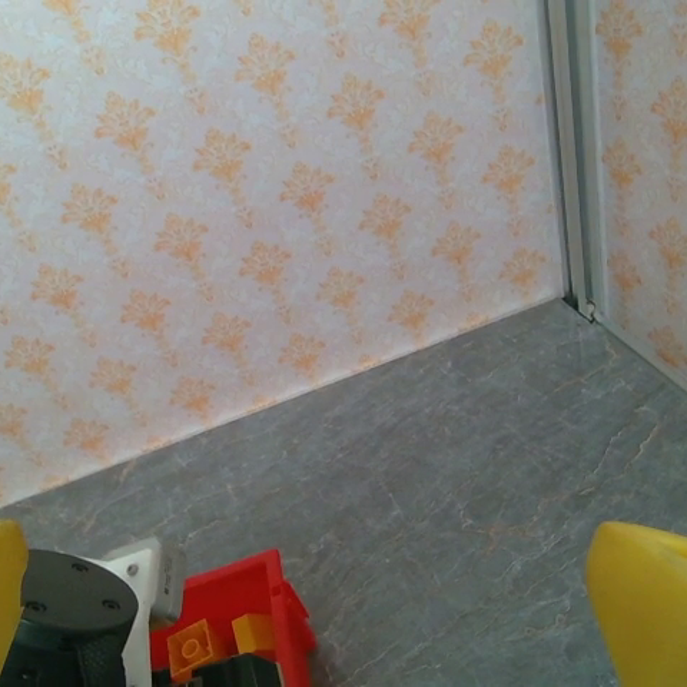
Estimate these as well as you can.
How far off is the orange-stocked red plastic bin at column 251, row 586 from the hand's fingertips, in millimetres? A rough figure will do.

about 350 mm

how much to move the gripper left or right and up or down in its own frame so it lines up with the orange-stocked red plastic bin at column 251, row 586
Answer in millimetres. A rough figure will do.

41 mm to the left and 270 mm down

